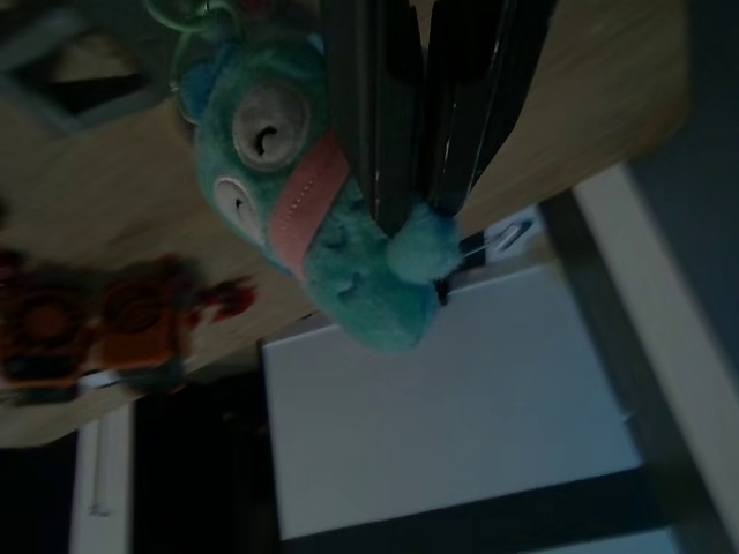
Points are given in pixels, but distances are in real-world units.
need distance the spot at pixel x=569, y=109 to the spot at pixel x=0, y=354
=> Approximately 46.8 centimetres.
From the camera, how far is the spot at pixel x=124, y=321?
=> Approximately 38.6 centimetres.
The spot at pixel x=211, y=79 is how far from the camera?
=> Approximately 14.7 centimetres.
Find the distance between the spot at pixel x=676, y=59 and the camera.
=> Approximately 30.9 centimetres.
camera-to-spot at pixel x=0, y=354 minus camera-to-spot at pixel x=333, y=64?
=> Approximately 27.8 centimetres.
The spot at pixel x=146, y=364 is how far from the camera?
=> Approximately 37.7 centimetres.
